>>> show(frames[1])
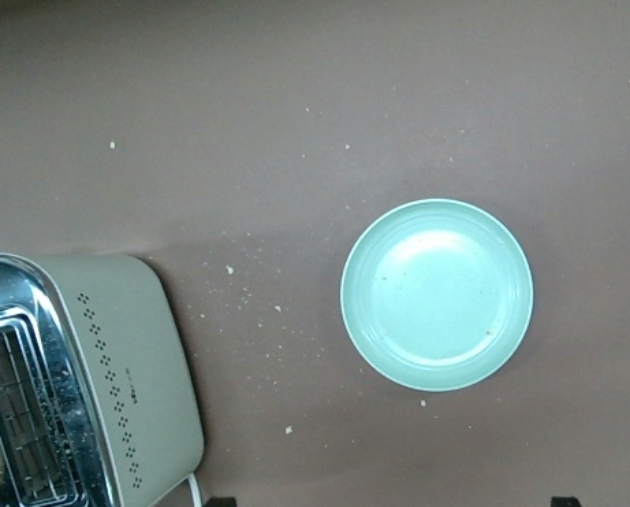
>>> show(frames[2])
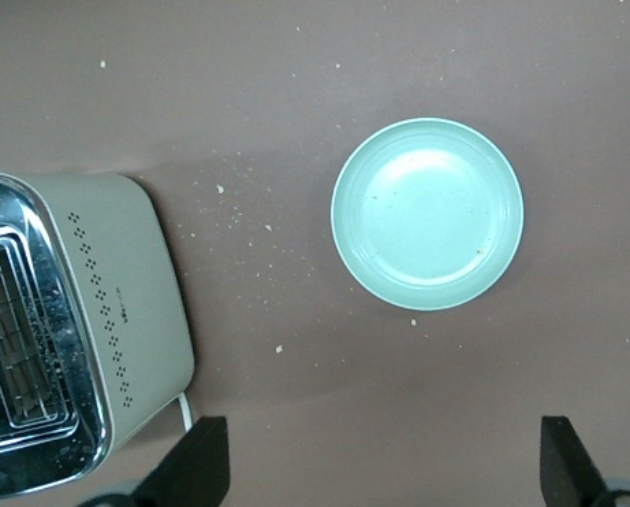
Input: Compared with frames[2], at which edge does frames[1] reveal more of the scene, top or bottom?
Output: Top.
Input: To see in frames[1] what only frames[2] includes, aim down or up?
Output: Down.
